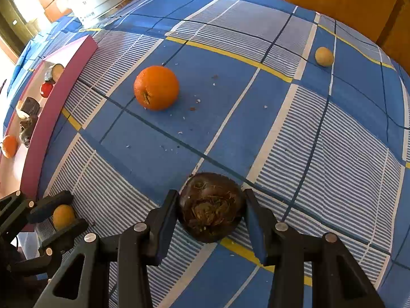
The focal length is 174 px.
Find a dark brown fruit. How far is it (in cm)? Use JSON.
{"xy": [210, 214], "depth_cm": 9.8}
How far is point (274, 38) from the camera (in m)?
0.176
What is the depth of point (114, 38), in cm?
21.0
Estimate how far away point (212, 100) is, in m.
0.152
